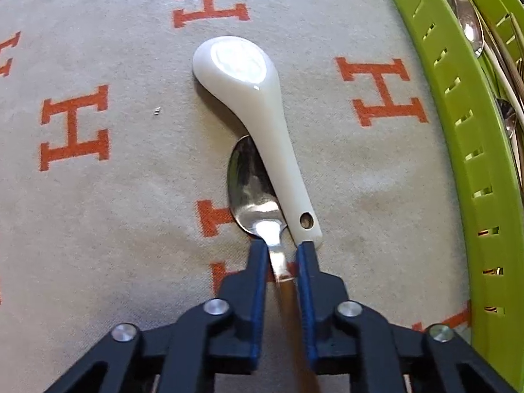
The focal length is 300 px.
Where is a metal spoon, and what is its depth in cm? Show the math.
Pixel: (255, 210)
Edge pixels: (233, 149), (282, 281)
Size in the image = sqrt((282 - 233)**2 + (281 - 149)**2) = 141 px
Real size ~ 6.2 cm
Depth = focal length * real size / size in the image = 300 * 6.2 / 141 = 13.2 cm
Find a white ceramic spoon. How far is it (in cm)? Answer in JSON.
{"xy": [231, 67], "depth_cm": 13.5}
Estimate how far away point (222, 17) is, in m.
0.16
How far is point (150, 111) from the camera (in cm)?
14.3
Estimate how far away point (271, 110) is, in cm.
13.1
